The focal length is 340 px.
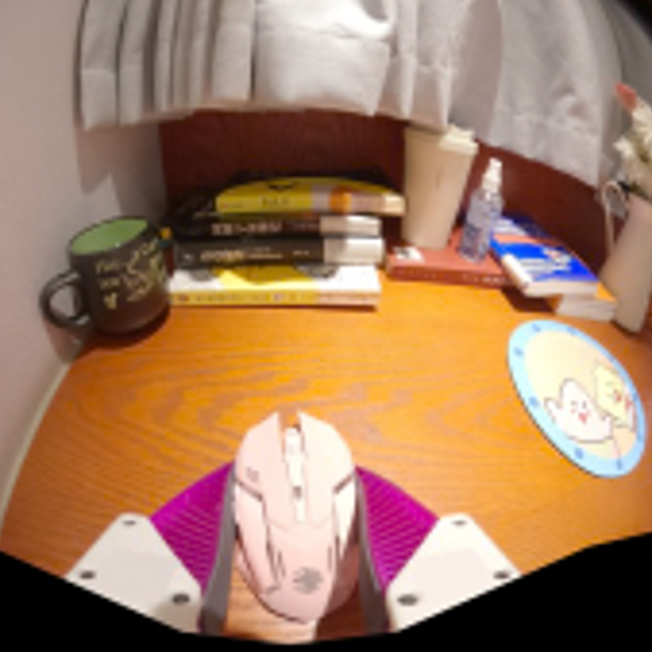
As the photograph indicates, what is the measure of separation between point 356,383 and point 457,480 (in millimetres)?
108

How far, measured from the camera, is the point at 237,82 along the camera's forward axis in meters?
0.202

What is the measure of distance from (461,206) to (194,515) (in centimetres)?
54.1

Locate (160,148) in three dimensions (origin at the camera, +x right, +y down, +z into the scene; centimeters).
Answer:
(-23.9, -27.1, 40.9)

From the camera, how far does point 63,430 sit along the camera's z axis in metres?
0.193

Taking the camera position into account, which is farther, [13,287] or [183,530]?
[13,287]

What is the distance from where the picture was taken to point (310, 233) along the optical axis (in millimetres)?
339

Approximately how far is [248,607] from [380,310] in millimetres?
284

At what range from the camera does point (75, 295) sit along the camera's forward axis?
0.812ft

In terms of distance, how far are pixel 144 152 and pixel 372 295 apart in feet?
1.164

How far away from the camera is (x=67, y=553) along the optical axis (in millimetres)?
122

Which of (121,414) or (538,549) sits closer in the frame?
(538,549)

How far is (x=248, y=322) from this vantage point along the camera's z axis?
31.2 cm

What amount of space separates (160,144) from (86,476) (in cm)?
45.3

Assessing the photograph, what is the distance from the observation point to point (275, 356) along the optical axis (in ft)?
0.917

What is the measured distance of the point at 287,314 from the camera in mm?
324

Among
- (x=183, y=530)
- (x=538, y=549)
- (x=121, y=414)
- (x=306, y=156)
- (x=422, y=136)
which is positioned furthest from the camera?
(x=306, y=156)

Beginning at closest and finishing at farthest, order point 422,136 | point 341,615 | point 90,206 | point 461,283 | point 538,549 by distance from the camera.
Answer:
point 341,615
point 538,549
point 90,206
point 422,136
point 461,283

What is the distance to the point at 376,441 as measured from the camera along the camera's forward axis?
222mm

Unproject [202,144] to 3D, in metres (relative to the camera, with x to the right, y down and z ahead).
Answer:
(-0.172, -0.267, 0.416)

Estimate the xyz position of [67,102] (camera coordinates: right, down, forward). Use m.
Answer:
(-0.227, -0.212, 0.181)

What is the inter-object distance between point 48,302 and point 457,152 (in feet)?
1.410

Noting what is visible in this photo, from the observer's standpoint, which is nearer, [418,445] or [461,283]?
[418,445]
